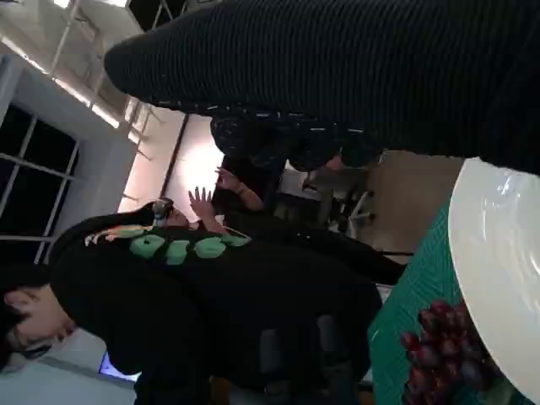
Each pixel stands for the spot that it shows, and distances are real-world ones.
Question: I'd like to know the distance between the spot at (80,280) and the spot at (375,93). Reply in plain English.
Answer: It comes to 25.2 inches.

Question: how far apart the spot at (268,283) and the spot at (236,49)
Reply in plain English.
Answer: Best guess: 21.9 inches.

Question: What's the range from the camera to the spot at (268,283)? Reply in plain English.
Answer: It's about 23.5 inches away.

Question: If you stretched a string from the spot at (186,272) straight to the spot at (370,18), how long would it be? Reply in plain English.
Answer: approx 23.1 inches

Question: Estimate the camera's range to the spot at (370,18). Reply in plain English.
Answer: 2.4 inches or so.

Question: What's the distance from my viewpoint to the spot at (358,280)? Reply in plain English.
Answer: Estimated at 25.6 inches.

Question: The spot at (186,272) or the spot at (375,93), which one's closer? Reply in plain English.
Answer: Looks like the spot at (375,93).

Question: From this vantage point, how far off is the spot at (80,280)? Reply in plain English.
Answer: About 22.8 inches from the camera.

